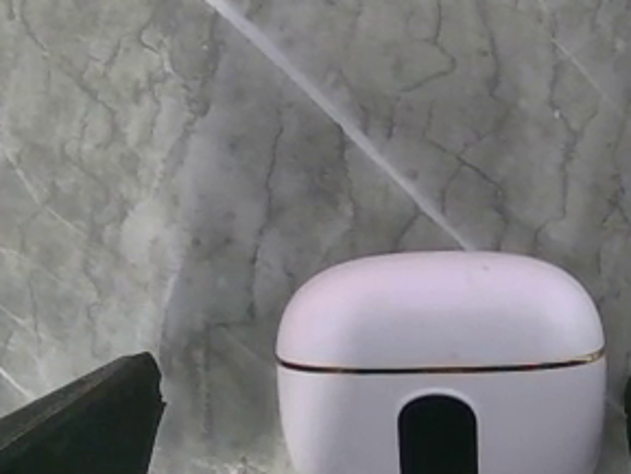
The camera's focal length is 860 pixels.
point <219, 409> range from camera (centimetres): 16
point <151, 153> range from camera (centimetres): 16
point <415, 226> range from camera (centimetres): 15
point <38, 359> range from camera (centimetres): 17
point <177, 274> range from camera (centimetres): 16
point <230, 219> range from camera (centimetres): 16
